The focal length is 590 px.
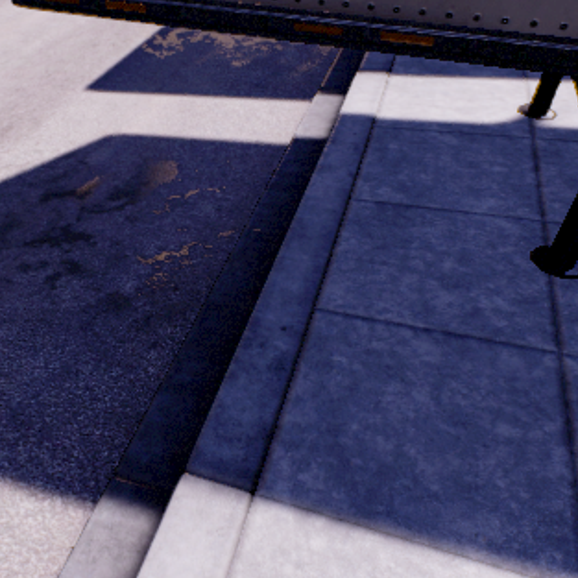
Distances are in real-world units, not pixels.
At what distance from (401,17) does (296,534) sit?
7.94ft

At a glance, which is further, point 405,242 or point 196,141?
point 196,141

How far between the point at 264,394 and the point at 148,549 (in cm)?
94

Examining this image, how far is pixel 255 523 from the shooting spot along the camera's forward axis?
98.5 inches

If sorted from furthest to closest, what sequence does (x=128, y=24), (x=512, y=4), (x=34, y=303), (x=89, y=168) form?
1. (x=128, y=24)
2. (x=89, y=168)
3. (x=34, y=303)
4. (x=512, y=4)

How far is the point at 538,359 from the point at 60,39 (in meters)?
8.19

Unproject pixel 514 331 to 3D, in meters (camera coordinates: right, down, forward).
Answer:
(1.16, 0.22, 3.45)

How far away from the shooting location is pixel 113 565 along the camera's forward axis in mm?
2504

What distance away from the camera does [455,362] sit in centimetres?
326

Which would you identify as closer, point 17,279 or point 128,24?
point 17,279

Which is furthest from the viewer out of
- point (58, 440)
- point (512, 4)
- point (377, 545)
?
point (58, 440)

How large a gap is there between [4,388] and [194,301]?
1336 millimetres

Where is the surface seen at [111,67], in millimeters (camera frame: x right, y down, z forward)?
(-2375, -2956, 7495)

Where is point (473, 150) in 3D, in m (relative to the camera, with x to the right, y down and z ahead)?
(1.41, -1.11, 5.05)

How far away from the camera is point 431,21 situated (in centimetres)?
296

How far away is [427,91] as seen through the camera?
5997mm

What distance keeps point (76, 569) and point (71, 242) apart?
2.65 metres

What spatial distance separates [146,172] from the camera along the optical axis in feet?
17.4

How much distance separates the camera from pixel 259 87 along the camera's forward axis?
685 centimetres

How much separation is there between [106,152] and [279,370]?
11.6ft

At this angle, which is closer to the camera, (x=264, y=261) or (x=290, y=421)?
(x=290, y=421)

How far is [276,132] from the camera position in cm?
595

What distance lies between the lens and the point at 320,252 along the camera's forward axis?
393cm
